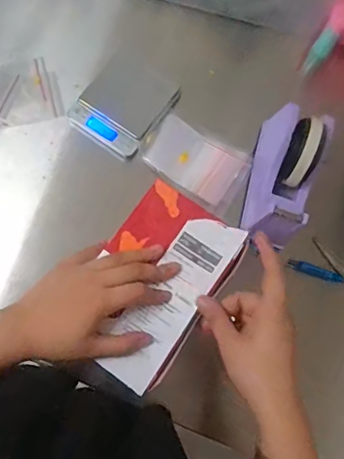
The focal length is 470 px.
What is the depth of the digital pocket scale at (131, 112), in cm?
62.3
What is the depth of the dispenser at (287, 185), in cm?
54.1
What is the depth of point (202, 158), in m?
0.591
